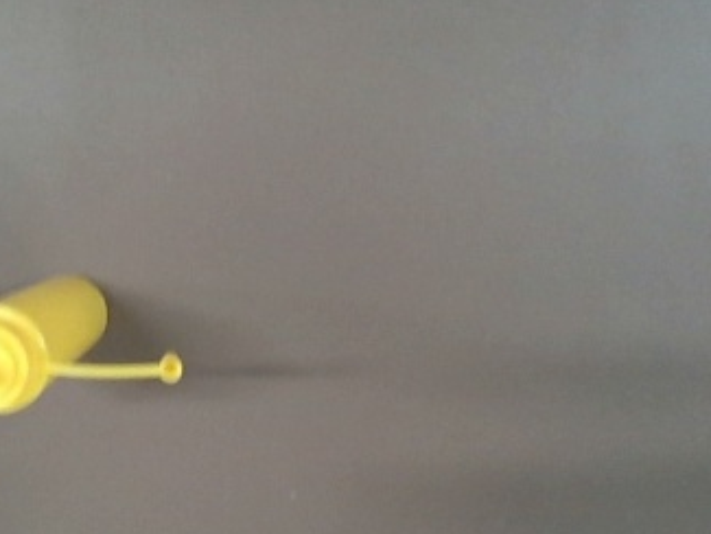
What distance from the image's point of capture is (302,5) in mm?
479

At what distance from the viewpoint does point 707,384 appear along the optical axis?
525 mm

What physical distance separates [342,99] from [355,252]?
0.09 metres

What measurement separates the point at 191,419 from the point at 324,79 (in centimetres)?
21.1

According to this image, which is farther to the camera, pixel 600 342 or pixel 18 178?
pixel 600 342

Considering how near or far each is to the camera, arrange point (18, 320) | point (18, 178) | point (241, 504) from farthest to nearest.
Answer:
point (241, 504)
point (18, 178)
point (18, 320)

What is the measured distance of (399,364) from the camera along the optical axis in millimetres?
506

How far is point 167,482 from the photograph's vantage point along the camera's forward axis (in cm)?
50.1

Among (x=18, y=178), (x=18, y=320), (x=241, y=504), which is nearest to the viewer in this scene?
(x=18, y=320)

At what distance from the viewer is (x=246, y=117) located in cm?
48.2

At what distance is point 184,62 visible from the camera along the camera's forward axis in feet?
1.56

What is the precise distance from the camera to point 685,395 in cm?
52.5

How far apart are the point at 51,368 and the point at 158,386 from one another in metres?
0.13

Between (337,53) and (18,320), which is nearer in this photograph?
(18,320)

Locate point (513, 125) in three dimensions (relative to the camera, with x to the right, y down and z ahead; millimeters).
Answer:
(85, -77, 497)

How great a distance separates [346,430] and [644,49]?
0.27m

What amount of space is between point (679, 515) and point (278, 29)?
1.222 feet

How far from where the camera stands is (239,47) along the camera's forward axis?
1.568 feet

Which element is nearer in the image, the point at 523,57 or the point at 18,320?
the point at 18,320

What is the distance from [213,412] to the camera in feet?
1.64

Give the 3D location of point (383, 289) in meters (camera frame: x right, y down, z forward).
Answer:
(0.015, 0.014, 0.500)

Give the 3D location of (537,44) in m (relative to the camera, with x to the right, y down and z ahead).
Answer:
(0.097, -0.120, 0.493)
